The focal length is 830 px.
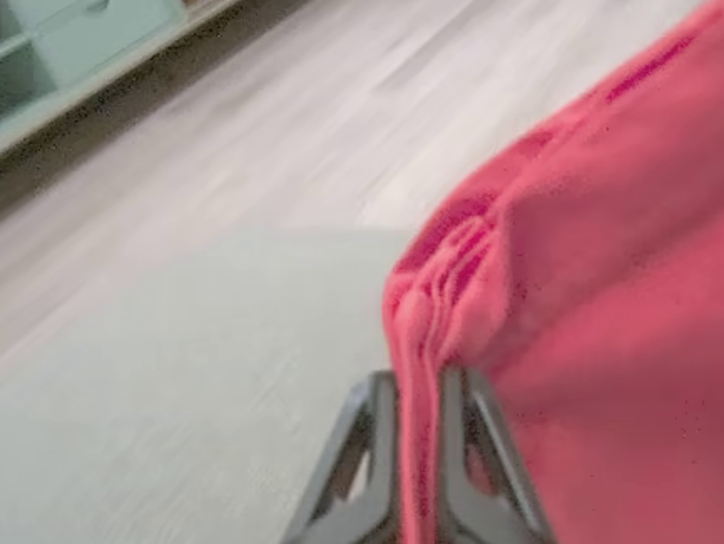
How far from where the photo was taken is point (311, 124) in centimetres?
182.5

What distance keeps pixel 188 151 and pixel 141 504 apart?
1722 millimetres

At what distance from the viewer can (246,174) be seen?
1.72m

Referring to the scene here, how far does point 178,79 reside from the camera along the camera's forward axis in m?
2.58

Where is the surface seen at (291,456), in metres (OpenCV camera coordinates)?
(-0.028, 0.073, 0.322)

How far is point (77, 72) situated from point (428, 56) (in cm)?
90.5

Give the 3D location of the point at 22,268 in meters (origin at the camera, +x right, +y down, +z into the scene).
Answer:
(-0.693, -0.004, 1.730)

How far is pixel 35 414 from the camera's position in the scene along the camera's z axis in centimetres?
44.7

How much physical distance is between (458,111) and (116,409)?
127.7 centimetres

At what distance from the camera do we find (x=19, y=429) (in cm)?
44.1

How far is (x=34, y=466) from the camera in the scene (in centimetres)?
39.8

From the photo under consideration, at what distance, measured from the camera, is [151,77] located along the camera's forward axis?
2.74 metres

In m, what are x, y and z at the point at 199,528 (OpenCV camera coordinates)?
(-0.061, 0.096, 0.307)

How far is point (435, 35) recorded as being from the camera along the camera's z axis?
2.05 m

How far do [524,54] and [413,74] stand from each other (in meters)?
0.26

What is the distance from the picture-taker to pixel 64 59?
214.0cm

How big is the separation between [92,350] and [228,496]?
20.5cm
